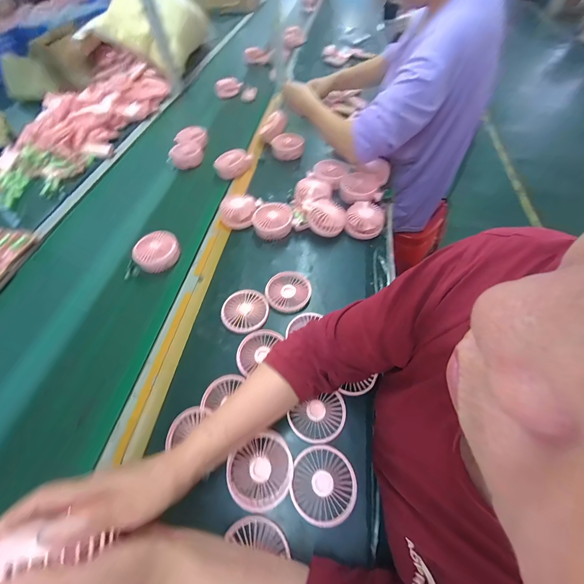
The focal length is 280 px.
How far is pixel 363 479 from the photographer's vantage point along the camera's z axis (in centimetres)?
38.5

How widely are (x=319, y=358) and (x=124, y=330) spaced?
50.3cm

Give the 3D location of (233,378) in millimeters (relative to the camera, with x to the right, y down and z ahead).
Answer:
(-94, 141, 455)

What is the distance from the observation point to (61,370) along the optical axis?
0.549 m

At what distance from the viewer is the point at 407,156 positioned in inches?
29.54

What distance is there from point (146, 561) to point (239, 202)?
603 millimetres

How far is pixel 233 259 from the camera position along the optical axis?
602 mm

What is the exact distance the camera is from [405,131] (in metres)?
0.603

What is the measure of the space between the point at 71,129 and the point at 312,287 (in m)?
0.974

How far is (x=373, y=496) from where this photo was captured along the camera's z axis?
376 mm

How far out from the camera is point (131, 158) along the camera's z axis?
0.880 m

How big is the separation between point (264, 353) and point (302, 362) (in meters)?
0.140

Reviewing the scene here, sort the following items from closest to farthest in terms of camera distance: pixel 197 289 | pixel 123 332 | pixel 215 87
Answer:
pixel 197 289 < pixel 123 332 < pixel 215 87

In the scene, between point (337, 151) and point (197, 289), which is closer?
point (197, 289)

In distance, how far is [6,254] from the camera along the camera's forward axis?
64.1cm

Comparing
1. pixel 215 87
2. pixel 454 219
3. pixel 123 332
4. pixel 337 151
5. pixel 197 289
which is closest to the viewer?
pixel 197 289

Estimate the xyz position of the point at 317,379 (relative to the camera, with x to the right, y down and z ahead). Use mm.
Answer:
(34, 117, 374)

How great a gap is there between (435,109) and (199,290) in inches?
24.44

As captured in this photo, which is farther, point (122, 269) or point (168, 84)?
point (168, 84)

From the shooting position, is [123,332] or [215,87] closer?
[123,332]

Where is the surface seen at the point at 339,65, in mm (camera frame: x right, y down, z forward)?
(205, -984, 1217)

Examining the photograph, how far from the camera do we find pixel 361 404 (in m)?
0.439

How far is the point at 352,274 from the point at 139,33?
1.225m
